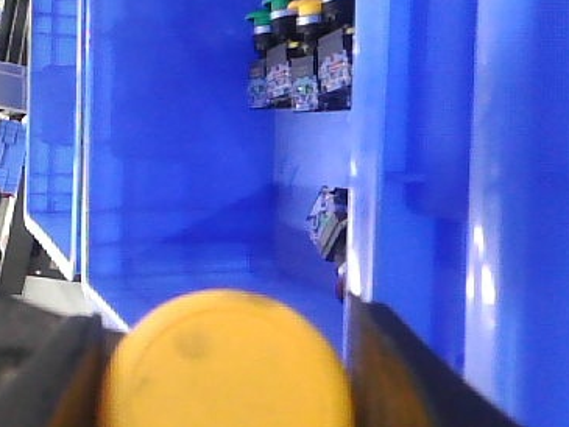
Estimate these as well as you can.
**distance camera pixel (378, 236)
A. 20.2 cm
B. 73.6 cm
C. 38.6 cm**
A

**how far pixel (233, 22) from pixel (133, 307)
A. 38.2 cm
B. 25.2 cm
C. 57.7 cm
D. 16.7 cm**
B

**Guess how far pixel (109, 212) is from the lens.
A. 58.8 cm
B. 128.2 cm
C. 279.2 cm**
A

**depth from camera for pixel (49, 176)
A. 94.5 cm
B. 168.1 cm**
A

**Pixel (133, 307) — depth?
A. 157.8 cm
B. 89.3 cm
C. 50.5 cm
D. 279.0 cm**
C

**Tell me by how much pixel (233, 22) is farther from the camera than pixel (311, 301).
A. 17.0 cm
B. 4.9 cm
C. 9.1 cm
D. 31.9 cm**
C

